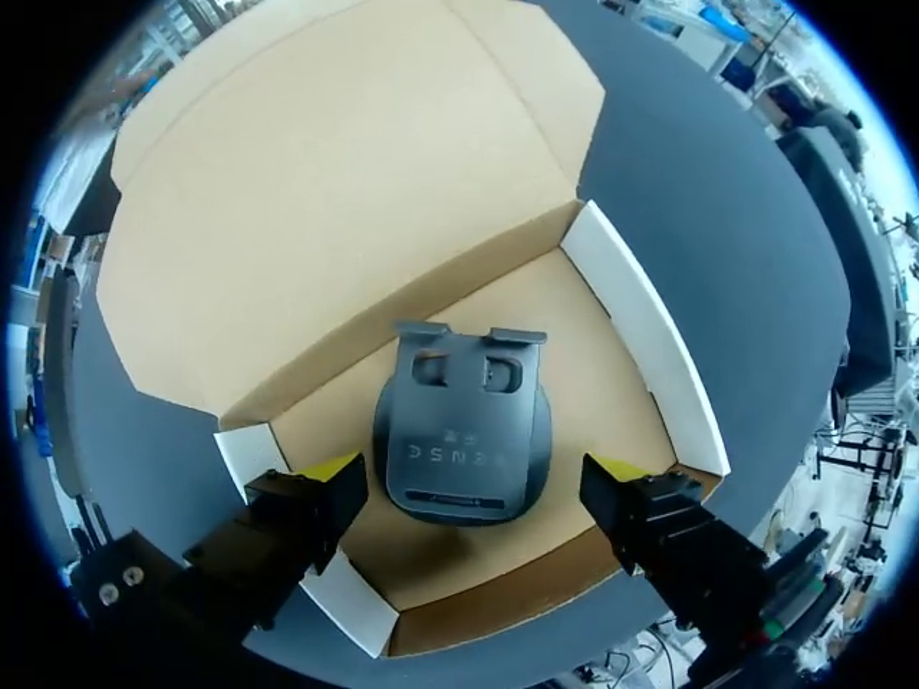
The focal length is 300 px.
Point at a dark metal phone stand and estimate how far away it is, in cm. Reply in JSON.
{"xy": [463, 438], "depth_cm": 12.0}
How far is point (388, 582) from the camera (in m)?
0.13
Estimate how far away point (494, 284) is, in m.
0.15
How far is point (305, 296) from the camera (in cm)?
10.1
